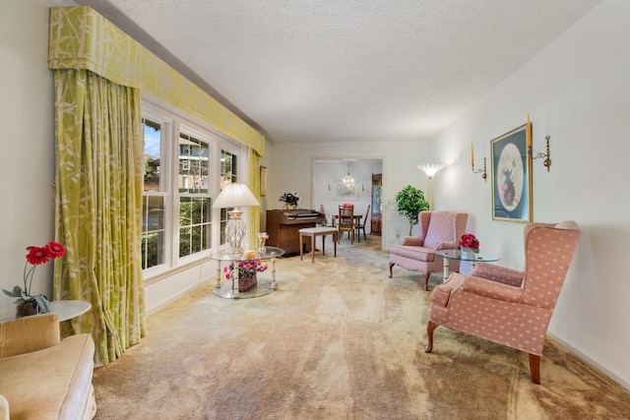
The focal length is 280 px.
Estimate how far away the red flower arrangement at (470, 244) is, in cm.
274.2
